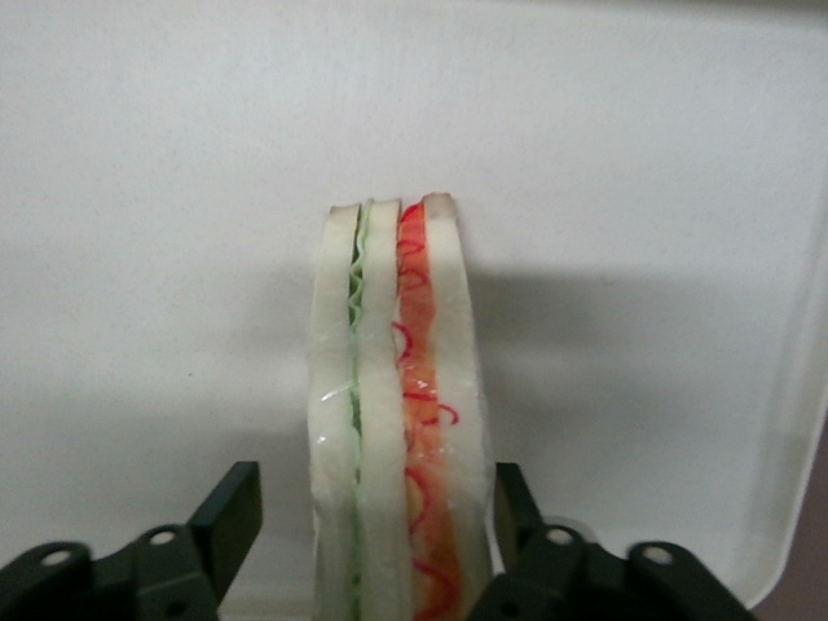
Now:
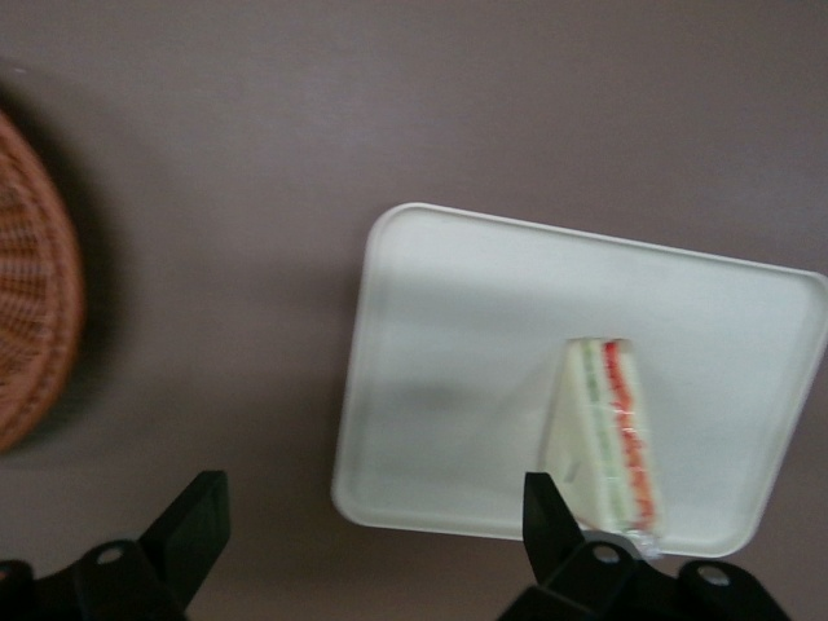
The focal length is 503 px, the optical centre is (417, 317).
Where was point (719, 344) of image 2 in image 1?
[655, 193]
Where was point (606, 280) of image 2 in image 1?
[376, 70]
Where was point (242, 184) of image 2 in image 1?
out of view
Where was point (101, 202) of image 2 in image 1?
out of view
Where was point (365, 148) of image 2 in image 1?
out of view
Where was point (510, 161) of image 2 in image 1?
out of view
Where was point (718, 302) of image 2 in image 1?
[637, 96]
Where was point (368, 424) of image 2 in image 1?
out of view
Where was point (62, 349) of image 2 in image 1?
out of view
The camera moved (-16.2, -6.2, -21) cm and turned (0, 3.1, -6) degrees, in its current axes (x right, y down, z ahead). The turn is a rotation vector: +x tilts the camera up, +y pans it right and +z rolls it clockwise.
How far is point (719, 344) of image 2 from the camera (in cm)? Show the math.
Same point in image 1: (655, 193)
Lens distortion: small
With the camera's turn undone = (655, 193) rotated by (0, -3.1, 6) degrees = (634, 220)
Parallax in y = 220 - 344 = -124 px
Pixels from centre = 220 - 317 = -97 px
Depth = (focal length * move down - pixels from centre * move ahead) / parallax = (503 * (-6.2) - (-97) * (-21)) / (-124) = (-3118.6 - 2037) / (-124) = -5155.6 / (-124) = 41.6 cm
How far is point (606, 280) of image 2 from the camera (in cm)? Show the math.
Same point in image 1: (376, 70)
Lens distortion: small
With the camera's turn undone = (376, 70) rotated by (0, -3.1, 6) degrees = (375, 65)
Parallax in x = 375 - 606 = -231 px
Pixels from centre = 375 - 417 = -42 px
Depth = (focal length * move right - pixels from centre * move ahead) / parallax = (503 * (-16.2) - (-42) * (-21)) / (-231) = (-8148.6 - 882) / (-231) = -9030.6 / (-231) = 39.1 cm
